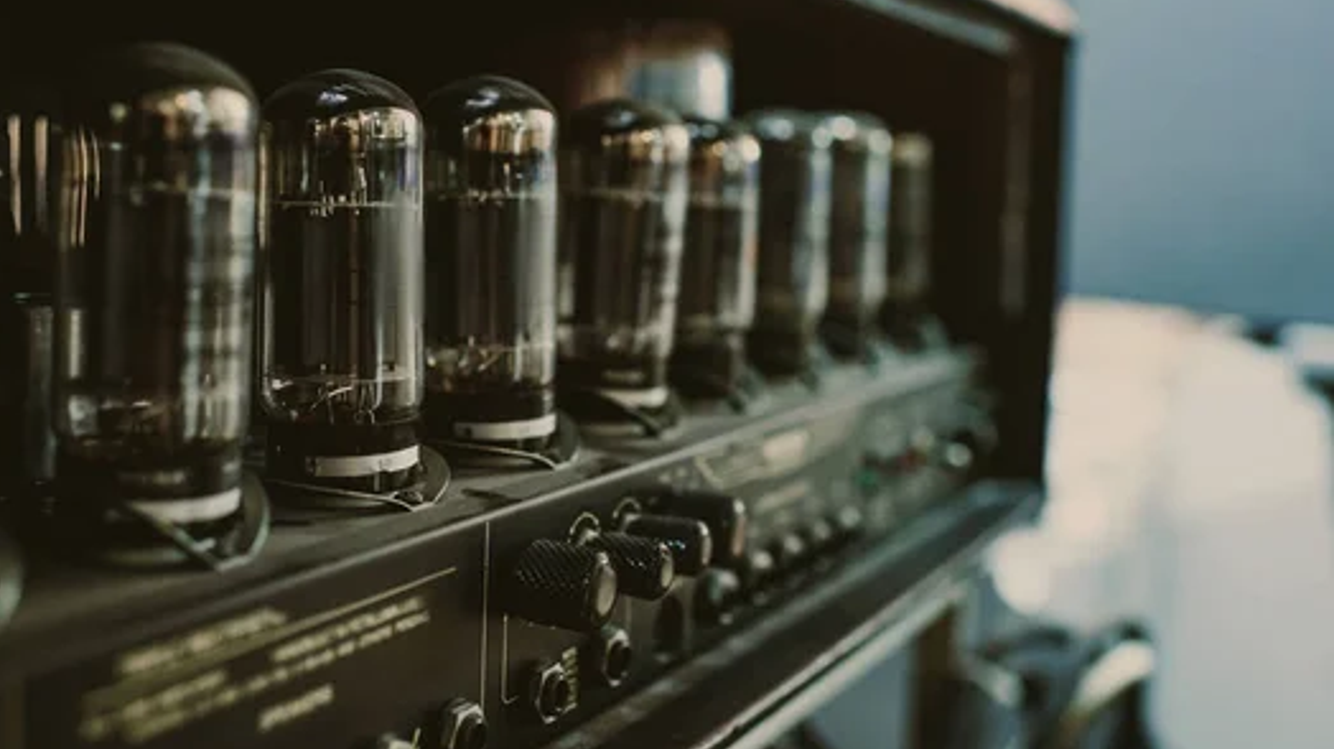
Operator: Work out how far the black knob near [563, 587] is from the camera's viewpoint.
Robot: About 0.376 m from the camera.
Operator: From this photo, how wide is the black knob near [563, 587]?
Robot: Something like 0.015 m.
